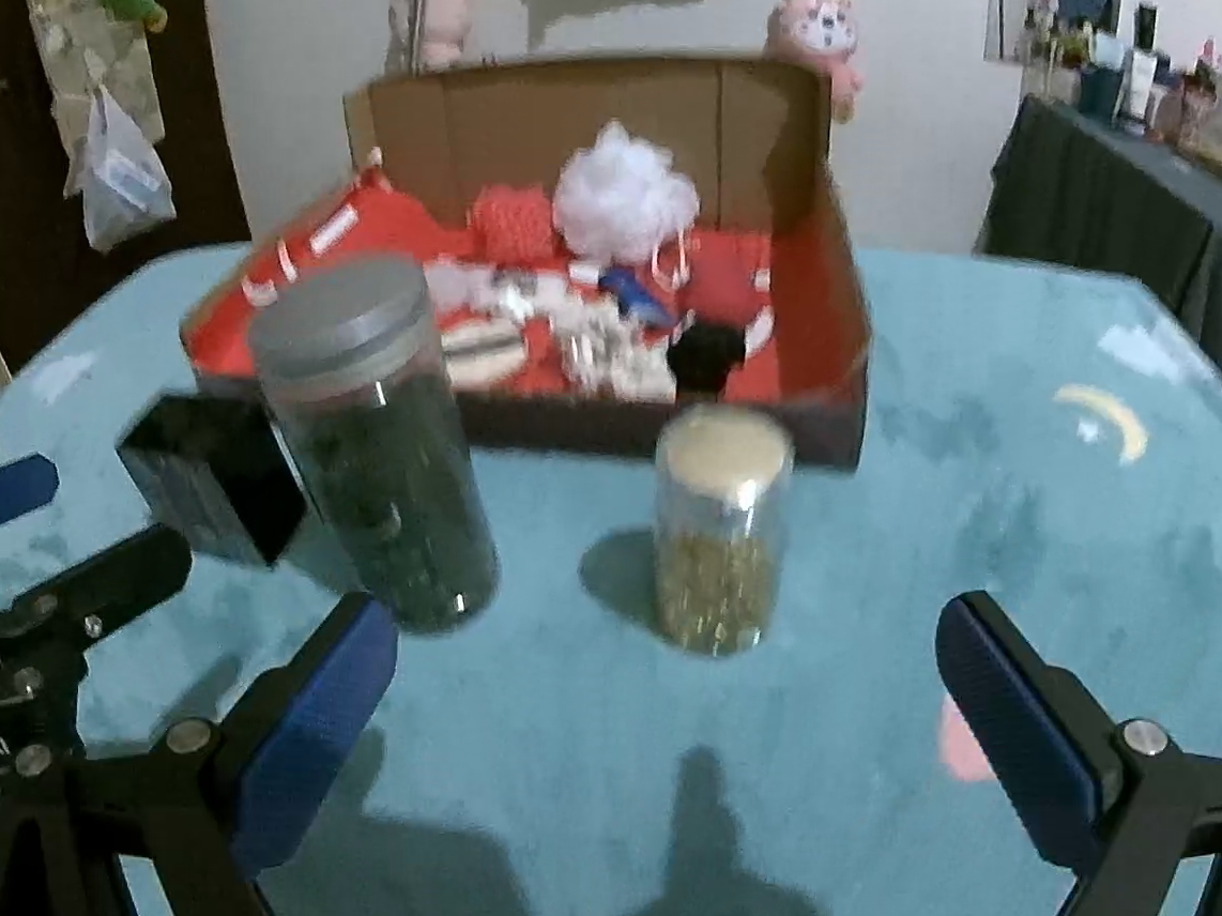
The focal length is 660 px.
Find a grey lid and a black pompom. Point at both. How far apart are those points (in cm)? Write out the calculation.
Grey lid: pixel (340, 317), depth: about 15.8 cm
Black pompom: pixel (705, 352), depth: about 31.0 cm
Offset across the image: about 10.5 cm
Depth offset = 31.0 - 15.8 = 15.2 cm
Total distance = sqrt(offset across the image^2 + depth offset^2) = sqrt(10.5^2 + 15.2^2) = 18.5 cm
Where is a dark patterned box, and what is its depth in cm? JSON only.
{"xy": [218, 479], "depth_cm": 21.0}
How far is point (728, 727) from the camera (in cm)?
19.8
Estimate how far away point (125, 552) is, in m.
0.114
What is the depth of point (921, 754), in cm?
18.3
